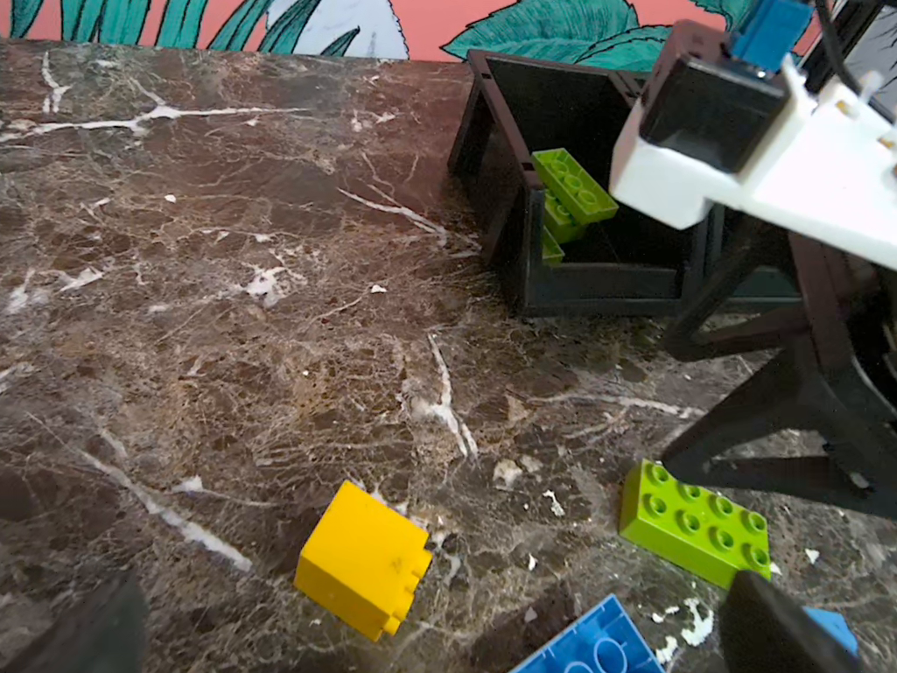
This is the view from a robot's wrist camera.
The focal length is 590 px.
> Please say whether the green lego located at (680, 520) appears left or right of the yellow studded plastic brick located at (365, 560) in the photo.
right
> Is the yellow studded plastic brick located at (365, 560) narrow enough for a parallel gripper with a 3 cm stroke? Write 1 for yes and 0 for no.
0
